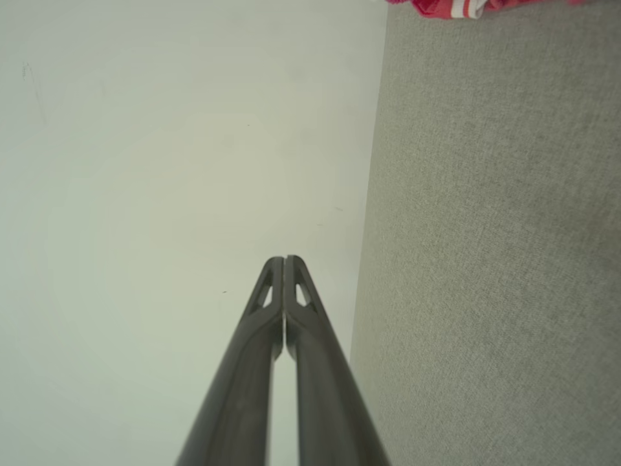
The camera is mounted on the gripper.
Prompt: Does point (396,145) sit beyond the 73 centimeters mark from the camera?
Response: no

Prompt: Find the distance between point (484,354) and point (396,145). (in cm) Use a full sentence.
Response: Point (484,354) and point (396,145) are 21 centimeters apart.

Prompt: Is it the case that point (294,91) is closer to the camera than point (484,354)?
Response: no

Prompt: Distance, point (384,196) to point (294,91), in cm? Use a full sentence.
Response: The Euclidean distance from point (384,196) to point (294,91) measures 27 centimeters.

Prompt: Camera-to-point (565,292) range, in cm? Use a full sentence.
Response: Point (565,292) lies at roughly 14 centimeters from the camera.

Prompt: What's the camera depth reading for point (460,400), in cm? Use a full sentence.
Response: In this image, the depth of point (460,400) is roughly 22 centimeters.

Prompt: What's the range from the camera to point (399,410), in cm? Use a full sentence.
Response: Seen from the camera, point (399,410) lies at a depth of 31 centimeters.

